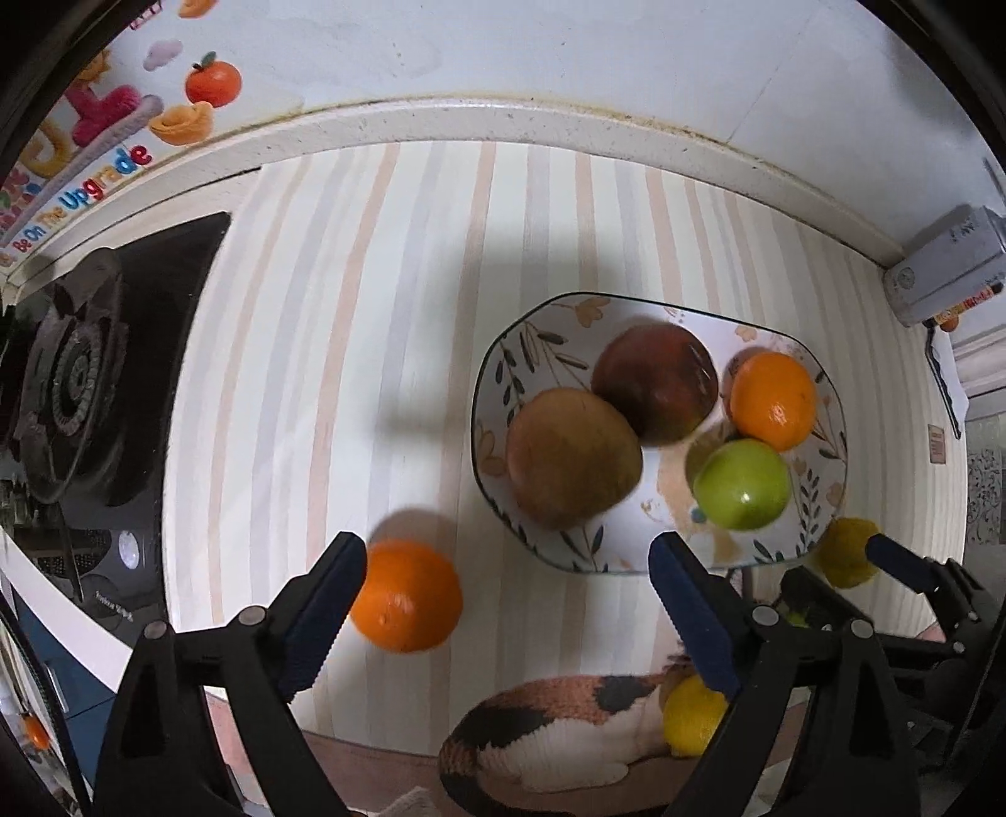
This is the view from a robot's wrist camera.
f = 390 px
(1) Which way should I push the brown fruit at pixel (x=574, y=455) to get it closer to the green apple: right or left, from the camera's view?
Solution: Right.
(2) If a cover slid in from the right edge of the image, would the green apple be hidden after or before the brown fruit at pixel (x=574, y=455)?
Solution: Before.
